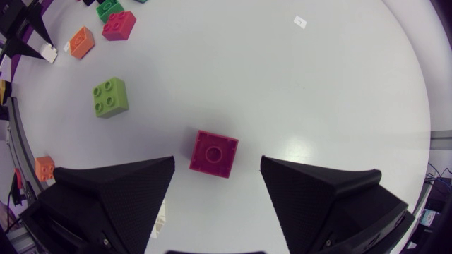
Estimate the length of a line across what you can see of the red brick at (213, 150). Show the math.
True span ≈ 3.3 cm
Endpoints: (208, 173), (218, 134)
Span in the image = sqrt((218 - 208)^2 + (173 - 134)^2) = 40 px
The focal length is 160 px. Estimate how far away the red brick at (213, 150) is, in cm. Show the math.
Distance from the camera = focal length * true span / span in the image = 160 * 3.3 / 40 = 13.2 cm
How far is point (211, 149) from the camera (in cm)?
12.4
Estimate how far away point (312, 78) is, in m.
0.149
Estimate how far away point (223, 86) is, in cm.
14.7
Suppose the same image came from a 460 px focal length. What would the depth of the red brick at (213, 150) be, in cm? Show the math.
Distance from the camera = focal length * true span / span in the image = 460 * 3.3 / 40 = 38.0 cm
